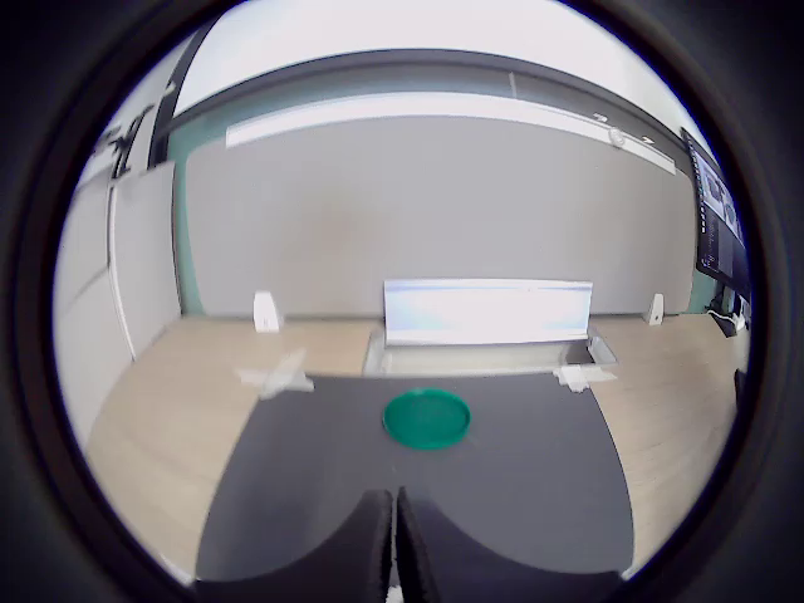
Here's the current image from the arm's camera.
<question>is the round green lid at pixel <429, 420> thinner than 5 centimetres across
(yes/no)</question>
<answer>no</answer>
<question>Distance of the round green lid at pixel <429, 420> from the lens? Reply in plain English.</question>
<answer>The round green lid at pixel <429, 420> sits about 34 centimetres away.</answer>
